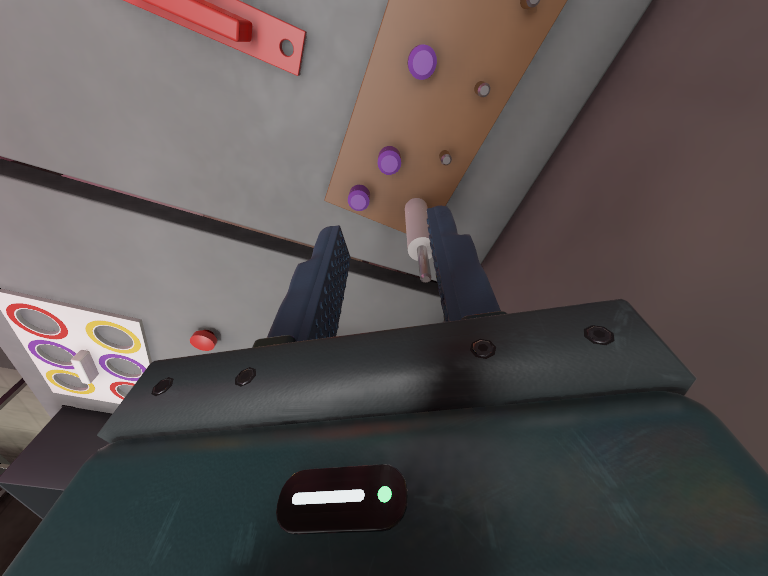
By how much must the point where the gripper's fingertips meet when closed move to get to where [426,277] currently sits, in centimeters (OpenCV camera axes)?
(2.8, 1.9, 5.9)

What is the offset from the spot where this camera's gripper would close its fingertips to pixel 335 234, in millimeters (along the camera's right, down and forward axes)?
(-23, 2, -11)

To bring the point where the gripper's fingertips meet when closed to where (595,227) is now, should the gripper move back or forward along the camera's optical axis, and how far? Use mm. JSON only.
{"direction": "forward", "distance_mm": 57}

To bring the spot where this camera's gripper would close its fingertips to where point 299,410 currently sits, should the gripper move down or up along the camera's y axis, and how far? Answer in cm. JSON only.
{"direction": "down", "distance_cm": 4.9}

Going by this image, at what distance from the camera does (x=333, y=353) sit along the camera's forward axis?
0.218 feet

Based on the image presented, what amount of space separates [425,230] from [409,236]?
13 mm

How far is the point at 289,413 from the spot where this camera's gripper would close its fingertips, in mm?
107

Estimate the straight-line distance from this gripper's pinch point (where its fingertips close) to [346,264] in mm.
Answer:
25

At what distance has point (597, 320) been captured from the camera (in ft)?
0.192

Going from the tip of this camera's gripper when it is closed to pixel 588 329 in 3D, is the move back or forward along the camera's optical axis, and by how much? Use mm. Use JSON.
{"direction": "back", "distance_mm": 93}

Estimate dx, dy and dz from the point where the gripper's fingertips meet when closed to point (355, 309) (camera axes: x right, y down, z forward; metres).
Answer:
(-0.038, 0.054, 0.242)

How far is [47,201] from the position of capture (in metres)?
0.308

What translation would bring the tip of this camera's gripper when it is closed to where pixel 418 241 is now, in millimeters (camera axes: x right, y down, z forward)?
(25, -10, 85)

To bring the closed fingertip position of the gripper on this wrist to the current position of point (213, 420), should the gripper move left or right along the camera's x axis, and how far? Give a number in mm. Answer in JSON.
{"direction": "left", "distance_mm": 34}

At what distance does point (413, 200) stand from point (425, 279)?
109 mm

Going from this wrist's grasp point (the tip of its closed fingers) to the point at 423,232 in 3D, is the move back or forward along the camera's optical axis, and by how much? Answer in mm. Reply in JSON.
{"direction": "forward", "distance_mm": 89}

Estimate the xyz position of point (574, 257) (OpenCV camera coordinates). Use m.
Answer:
(0.136, -0.022, 0.218)

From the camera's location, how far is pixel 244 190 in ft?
0.973

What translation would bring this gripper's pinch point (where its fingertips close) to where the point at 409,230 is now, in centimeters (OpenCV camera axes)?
(2.0, -2.1, 10.1)
